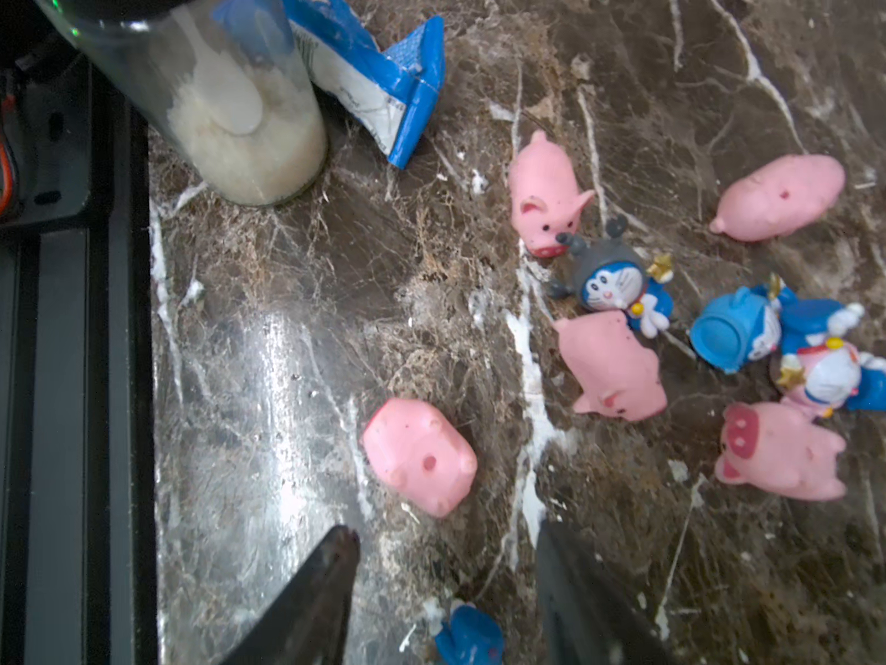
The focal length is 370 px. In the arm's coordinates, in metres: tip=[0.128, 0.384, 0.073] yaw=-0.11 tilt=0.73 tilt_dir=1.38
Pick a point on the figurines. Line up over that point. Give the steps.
Figurines: pixel (611, 283)
Where the gripper would land: (441, 512)
Gap right in the image ≈ 0.069 m
Gap up in the image ≈ 0.081 m
Image right, in the arm's axes = (cos(yaw), sin(yaw)) = (cos(-0.11), sin(-0.11)) = (0.994, -0.110)
Image up, in the arm's axes = (-sin(yaw), cos(yaw)) = (0.110, 0.994)
Move = gap right · image right + gap up · image up = 0.069 · (0.994, -0.110) + 0.081 · (0.110, 0.994) = (0.077, 0.073) m
Target = tip + move = (0.128, 0.384) + (0.077, 0.073) = (0.205, 0.457) m
Distance to move = √(0.077² + 0.073²) = 0.106 m
Lined up before moving (within 0.02 m)? 0.106 ≥ 0.02, so no
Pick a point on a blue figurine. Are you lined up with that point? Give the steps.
Blue figurine: pixel (470, 640)
Where the gripper would land: (441, 512)
Gap right in the image ≈ 0.011 m
Gap up in the image ≈ -0.039 m
Image right, in the arm's axes = (cos(yaw), sin(yaw)) = (cos(-0.11), sin(-0.11)) = (0.994, -0.110)
Image up, in the arm's axes = (-sin(yaw), cos(yaw)) = (0.110, 0.994)
Move = gap right · image right + gap up · image up = 0.011 · (0.994, -0.110) + (-0.039) · (0.110, 0.994) = (0.007, -0.040) m
Target = tip + move = (0.128, 0.384) + (0.007, -0.040) = (0.135, 0.344) m
Distance to move = √(0.007² + (-0.040)²) = 0.041 m
Lined up (within 0.02 m)? 0.041 ≥ 0.02, so no
